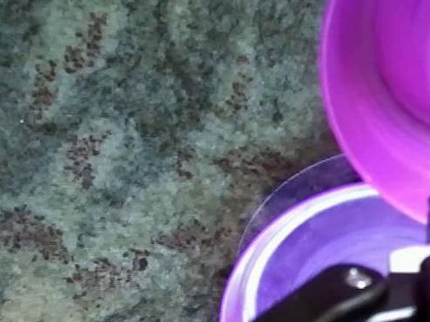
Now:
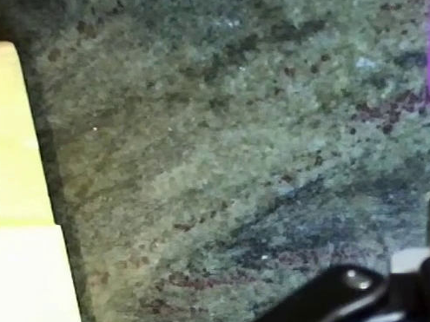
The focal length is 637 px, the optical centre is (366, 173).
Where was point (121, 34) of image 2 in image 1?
out of view
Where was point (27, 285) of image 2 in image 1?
out of view
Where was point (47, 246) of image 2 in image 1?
out of view
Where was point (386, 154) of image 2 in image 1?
out of view
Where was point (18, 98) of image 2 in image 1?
out of view
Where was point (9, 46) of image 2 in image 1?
out of view
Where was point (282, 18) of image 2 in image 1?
out of view
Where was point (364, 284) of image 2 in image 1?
on the gripper
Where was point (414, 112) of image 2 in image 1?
out of view
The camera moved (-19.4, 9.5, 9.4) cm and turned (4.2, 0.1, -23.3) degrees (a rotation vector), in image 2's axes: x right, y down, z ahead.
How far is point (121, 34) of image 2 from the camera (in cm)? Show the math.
In image 1: out of view, so can't triangulate
Depth ~ 28.2 cm
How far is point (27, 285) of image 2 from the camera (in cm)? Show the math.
In image 1: out of view, so can't triangulate
Depth ~ 27.9 cm
